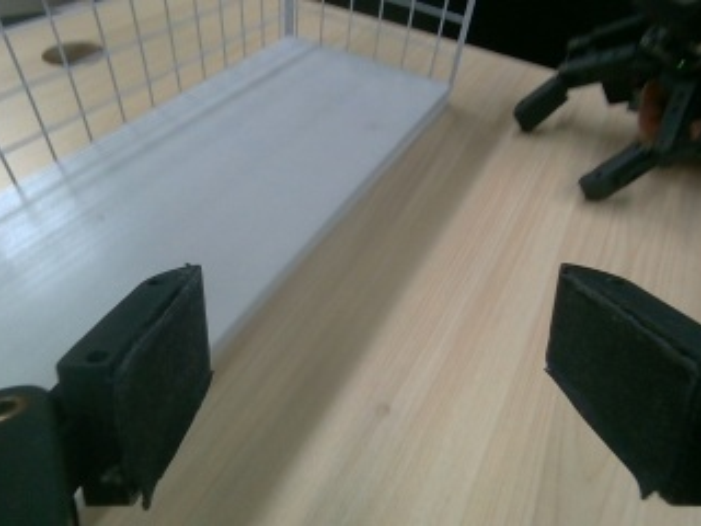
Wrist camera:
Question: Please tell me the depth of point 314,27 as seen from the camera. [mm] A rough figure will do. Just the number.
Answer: 476

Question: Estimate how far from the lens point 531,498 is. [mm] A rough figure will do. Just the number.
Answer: 183

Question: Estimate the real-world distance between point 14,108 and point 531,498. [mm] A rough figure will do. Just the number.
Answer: 392

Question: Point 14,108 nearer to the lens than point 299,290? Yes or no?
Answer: no

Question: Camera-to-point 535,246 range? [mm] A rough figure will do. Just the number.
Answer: 285

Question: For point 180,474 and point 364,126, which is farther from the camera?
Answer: point 364,126

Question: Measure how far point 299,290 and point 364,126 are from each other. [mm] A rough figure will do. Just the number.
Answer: 144

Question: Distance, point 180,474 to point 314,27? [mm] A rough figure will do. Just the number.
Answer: 438

